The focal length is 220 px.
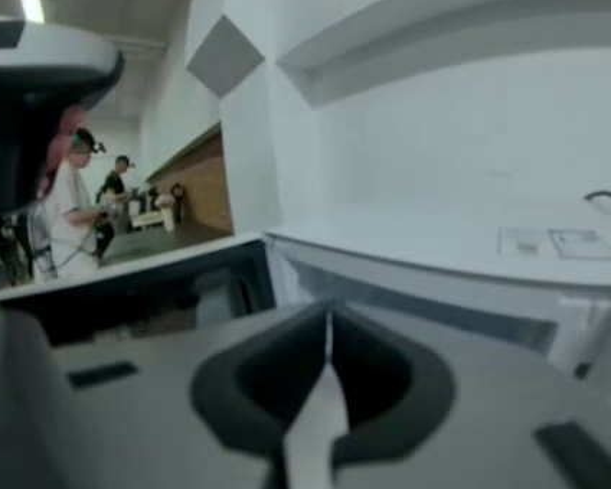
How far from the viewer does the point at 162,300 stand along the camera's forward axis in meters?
0.230

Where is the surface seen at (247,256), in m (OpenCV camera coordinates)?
(-0.074, 0.016, 0.277)

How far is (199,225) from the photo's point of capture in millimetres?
1827

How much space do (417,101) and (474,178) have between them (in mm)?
251

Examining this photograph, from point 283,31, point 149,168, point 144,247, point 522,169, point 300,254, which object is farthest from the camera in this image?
point 149,168

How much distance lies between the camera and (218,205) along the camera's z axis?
5.050ft

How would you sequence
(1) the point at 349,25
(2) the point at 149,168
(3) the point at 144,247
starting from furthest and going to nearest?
(2) the point at 149,168, (3) the point at 144,247, (1) the point at 349,25

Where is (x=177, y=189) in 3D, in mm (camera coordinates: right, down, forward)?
(-1446, -562, 2225)

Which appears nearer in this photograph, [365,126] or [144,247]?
[365,126]

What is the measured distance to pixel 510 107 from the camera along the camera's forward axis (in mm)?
293

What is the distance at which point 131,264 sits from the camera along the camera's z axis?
0.210 meters

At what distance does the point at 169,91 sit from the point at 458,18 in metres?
2.425

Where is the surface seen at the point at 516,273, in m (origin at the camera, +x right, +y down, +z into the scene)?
(0.118, 0.023, 0.093)

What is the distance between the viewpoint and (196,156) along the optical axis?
1672mm

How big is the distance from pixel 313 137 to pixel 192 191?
1.649m

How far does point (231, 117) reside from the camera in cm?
77.4

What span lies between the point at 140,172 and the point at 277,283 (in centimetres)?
505.3

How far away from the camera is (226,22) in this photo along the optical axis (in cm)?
43.3

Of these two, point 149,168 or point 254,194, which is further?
point 149,168

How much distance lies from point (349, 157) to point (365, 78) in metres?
0.260

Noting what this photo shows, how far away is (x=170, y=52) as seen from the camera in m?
1.519

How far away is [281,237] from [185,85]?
6.005 feet

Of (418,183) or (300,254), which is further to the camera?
(418,183)
